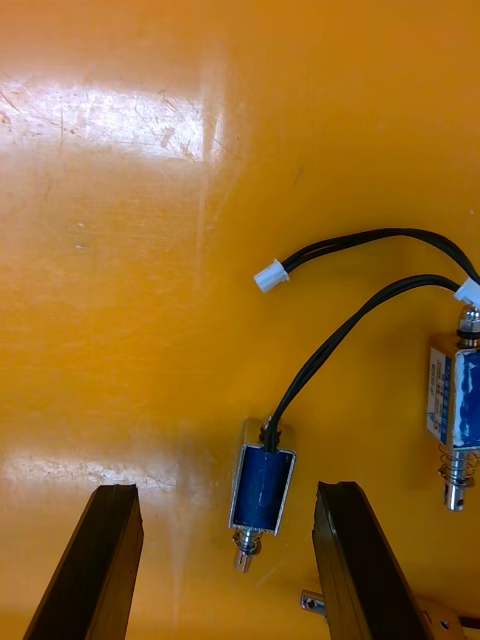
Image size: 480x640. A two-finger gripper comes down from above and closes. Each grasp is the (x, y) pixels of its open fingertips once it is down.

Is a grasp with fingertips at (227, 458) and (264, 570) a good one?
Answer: No

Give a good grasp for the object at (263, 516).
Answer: [[198, 445], [321, 477]]

